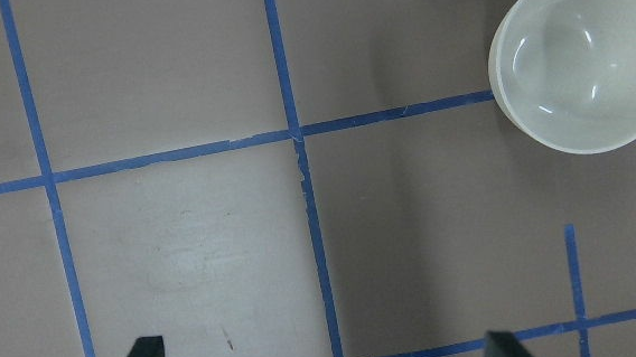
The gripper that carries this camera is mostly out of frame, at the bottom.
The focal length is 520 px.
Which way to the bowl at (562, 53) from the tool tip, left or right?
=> Right.
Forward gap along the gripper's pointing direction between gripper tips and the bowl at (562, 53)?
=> 338 millimeters.
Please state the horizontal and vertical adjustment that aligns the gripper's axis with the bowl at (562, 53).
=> Right: 246 millimeters, up: 118 millimeters.
